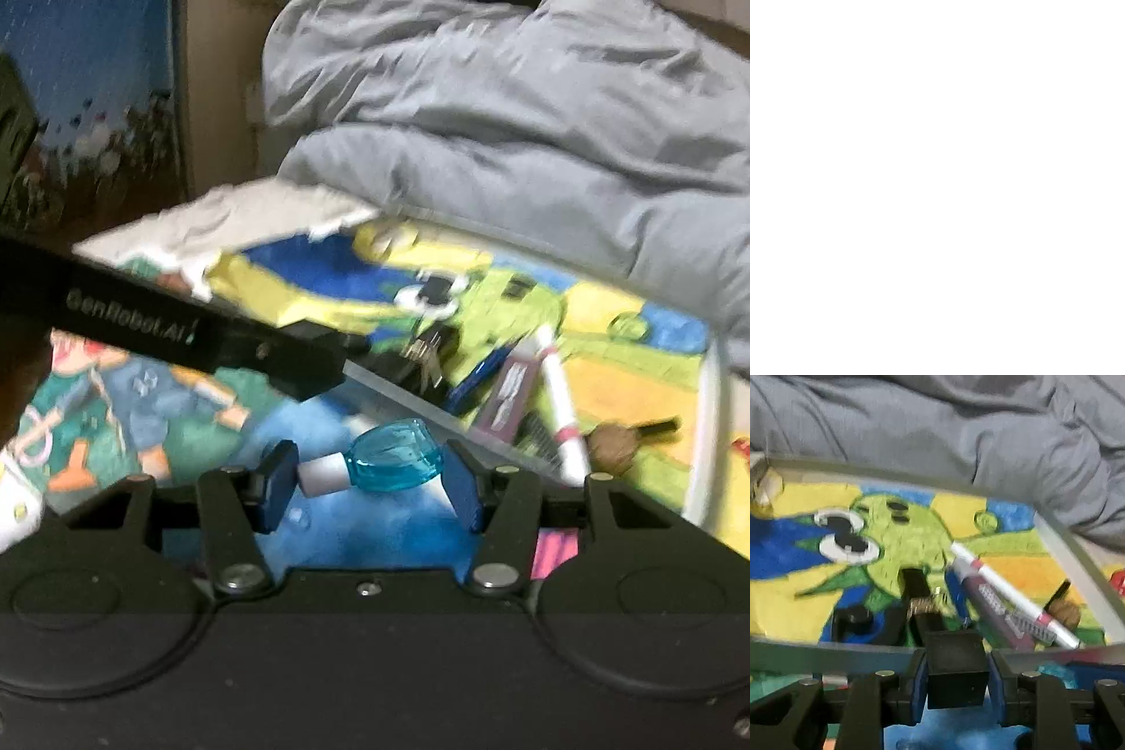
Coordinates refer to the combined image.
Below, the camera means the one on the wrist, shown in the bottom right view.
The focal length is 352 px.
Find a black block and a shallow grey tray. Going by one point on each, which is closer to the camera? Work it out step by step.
Black block: pixel (957, 675), depth: about 12.9 cm
Shallow grey tray: pixel (1087, 565), depth: about 36.0 cm
Comparison: 12.9 < 36.0
Closer to the camera: black block
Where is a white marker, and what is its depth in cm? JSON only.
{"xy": [1016, 595], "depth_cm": 29.5}
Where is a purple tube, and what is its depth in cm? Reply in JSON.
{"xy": [997, 609], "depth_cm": 26.9}
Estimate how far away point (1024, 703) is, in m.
0.098
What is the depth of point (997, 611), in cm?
26.7
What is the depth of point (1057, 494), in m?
0.442
